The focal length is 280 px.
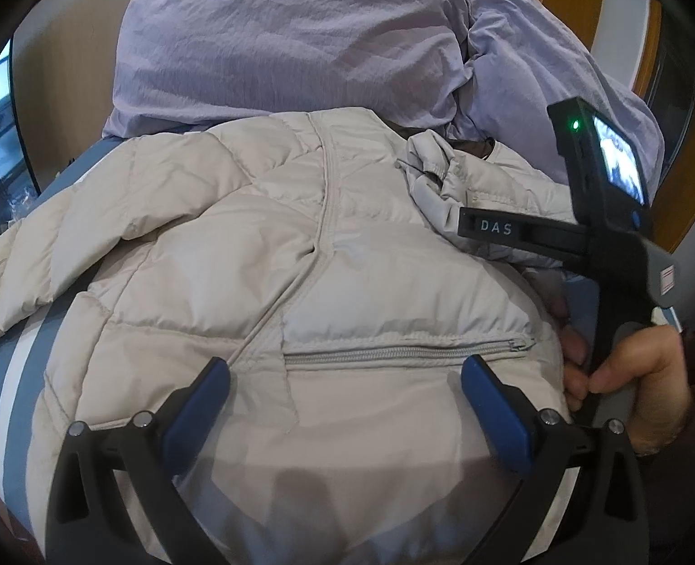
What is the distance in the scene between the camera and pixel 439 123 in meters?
0.369

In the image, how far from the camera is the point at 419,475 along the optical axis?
79 mm

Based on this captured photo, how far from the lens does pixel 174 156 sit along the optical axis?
0.580 feet

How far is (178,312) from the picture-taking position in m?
0.107

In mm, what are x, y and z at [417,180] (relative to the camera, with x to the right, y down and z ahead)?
(56, -81, 207)

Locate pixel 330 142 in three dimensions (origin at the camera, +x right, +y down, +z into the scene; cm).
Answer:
(-1.8, -15.0, 27.0)

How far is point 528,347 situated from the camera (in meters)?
0.114

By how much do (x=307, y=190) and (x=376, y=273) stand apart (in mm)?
107

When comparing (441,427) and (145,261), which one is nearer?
(441,427)

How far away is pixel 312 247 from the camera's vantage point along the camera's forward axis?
152mm

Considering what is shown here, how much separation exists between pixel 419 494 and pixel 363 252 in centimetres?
11.5

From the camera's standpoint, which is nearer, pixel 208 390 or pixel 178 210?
pixel 208 390

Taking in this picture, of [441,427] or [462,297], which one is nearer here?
[441,427]

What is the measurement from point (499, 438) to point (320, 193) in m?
0.190

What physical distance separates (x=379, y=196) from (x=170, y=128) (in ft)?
1.165

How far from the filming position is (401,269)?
0.431 ft

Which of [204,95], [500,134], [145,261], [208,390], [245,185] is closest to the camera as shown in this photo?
[208,390]

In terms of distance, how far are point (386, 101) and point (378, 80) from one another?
3.5 centimetres

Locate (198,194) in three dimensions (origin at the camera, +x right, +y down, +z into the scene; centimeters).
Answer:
(-10.2, -6.0, 16.5)

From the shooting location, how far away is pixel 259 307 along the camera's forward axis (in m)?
0.114

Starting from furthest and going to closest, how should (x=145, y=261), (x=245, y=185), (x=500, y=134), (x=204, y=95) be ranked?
(x=500, y=134) > (x=204, y=95) > (x=245, y=185) > (x=145, y=261)

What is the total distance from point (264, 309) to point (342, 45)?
1.170 feet

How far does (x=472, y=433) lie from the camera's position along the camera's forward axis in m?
0.089
